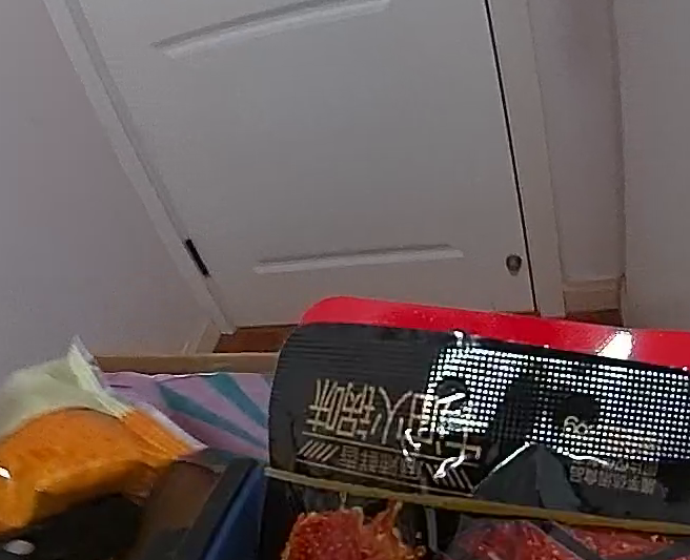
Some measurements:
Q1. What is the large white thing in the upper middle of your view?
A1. It is a white panelled door.

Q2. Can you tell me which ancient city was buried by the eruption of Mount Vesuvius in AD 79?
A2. The Roman city of Pompeii was buried by that eruption.

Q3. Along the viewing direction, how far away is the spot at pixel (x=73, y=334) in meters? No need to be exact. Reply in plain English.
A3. About 1.2 m from the camera.

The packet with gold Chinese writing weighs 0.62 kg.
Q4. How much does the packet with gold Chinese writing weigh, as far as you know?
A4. 0.62 kg

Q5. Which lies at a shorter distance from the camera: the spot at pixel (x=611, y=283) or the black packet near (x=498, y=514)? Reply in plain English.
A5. Closer: the black packet near (x=498, y=514)

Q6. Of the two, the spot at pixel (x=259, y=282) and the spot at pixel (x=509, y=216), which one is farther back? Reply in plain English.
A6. The spot at pixel (x=259, y=282) is farther.

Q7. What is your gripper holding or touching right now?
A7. I can't make out my gripper in this view, so I can't see it holding or touching anything.

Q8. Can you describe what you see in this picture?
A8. Several colourful packets, including a shiny black one with gold Chinese writing and an orange one, are piled in the foreground in front of a closed white door.

